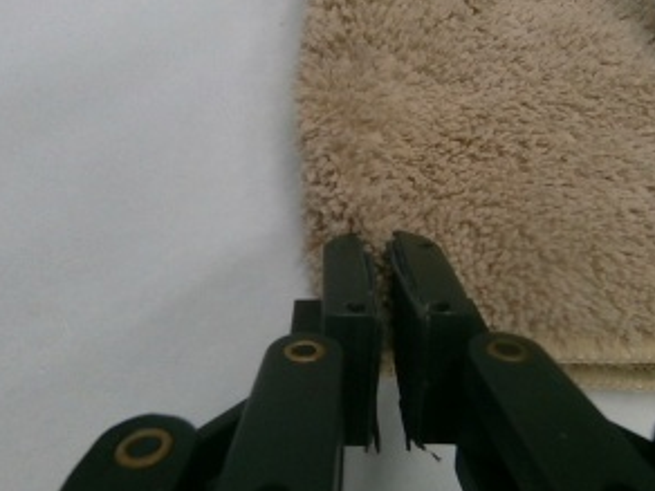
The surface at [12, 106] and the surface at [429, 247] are 4.3 in apart.
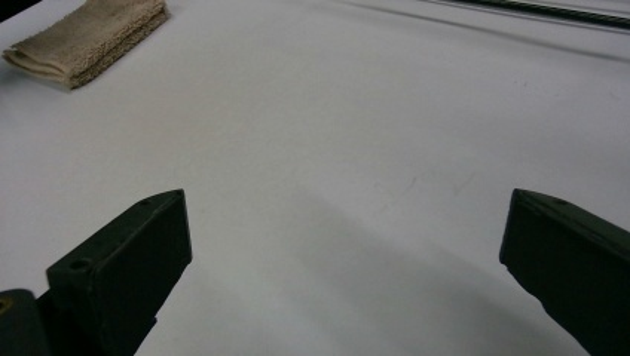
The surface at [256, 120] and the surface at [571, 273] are 6.7 in apart.
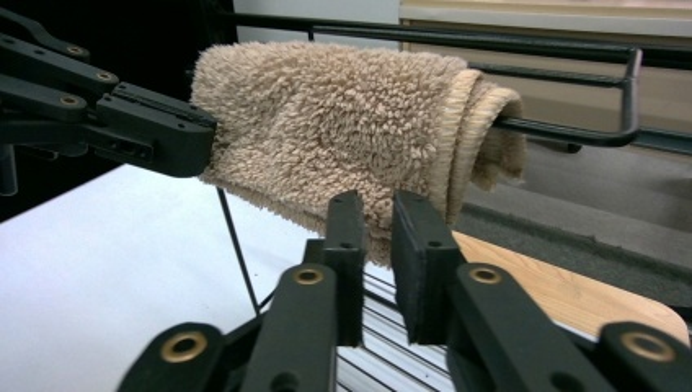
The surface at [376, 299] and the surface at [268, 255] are 5.7 in apart.
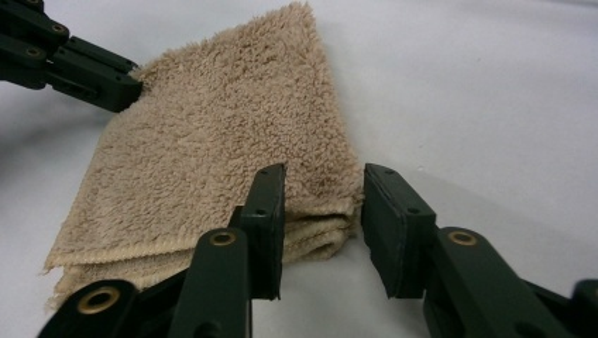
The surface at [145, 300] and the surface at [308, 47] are 5.1 in apart.
